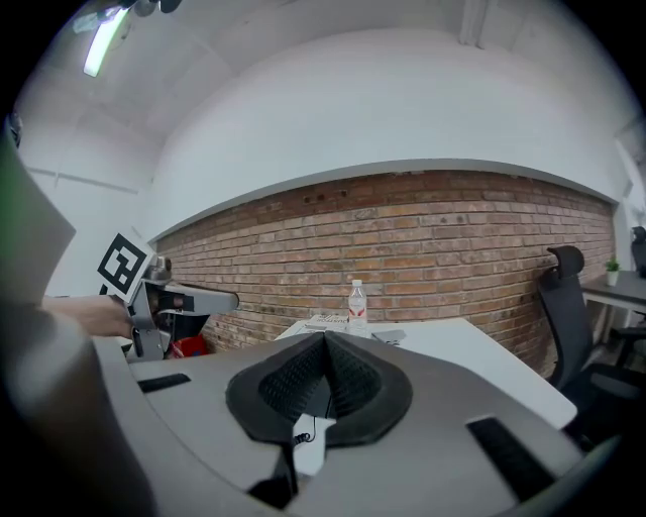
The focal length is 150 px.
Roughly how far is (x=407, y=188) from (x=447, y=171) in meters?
0.238

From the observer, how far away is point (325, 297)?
0.736 meters

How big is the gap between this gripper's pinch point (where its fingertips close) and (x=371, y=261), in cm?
61.0

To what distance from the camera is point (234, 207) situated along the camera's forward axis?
0.942m

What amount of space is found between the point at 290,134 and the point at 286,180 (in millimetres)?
268

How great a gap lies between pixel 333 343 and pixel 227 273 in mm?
1094

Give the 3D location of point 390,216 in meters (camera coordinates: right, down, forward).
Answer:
(0.300, -0.186, 0.650)

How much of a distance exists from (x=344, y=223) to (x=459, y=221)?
543mm

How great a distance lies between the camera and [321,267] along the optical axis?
74.5cm

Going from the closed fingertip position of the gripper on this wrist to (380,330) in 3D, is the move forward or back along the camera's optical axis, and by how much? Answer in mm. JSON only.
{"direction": "forward", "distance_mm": 477}

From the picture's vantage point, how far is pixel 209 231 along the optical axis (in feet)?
3.381

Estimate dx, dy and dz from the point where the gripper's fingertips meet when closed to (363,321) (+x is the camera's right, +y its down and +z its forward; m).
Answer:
(0.145, 0.169, 0.390)

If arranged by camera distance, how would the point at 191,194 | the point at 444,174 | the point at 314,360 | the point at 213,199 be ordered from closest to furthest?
1. the point at 314,360
2. the point at 444,174
3. the point at 213,199
4. the point at 191,194

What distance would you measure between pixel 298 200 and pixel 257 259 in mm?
414

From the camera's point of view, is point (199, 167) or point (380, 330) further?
point (199, 167)

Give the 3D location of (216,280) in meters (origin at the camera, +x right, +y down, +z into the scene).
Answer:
(-0.799, 0.170, 0.996)

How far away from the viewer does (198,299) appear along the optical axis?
15.4 cm

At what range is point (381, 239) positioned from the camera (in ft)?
2.171

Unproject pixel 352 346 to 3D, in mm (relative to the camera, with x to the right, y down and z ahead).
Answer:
(17, 54, 84)

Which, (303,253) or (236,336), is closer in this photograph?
(303,253)

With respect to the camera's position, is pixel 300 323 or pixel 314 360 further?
pixel 300 323

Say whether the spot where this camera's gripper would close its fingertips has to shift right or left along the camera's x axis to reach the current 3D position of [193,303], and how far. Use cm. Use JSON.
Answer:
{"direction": "left", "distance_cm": 15.3}

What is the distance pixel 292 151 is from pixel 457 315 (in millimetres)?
1092

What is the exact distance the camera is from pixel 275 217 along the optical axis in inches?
32.81

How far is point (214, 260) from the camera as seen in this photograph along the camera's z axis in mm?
1003

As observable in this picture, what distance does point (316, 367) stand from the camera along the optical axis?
9.2cm

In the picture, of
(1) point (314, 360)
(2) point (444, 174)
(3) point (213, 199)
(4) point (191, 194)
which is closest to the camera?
(1) point (314, 360)
